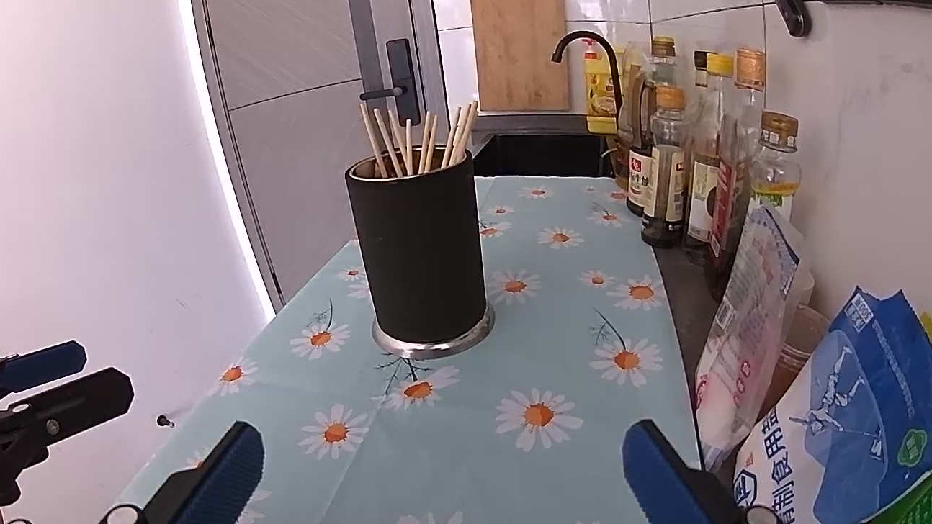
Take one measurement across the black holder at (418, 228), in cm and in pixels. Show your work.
True span ≈ 9.9 cm
Edge pixels: (363, 262), (480, 247)
Span in pixels = √((480 - 363)² + (262 - 247)²) = 118 px
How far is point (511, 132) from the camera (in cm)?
114.2
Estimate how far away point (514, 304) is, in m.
0.443
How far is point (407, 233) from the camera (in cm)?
33.6
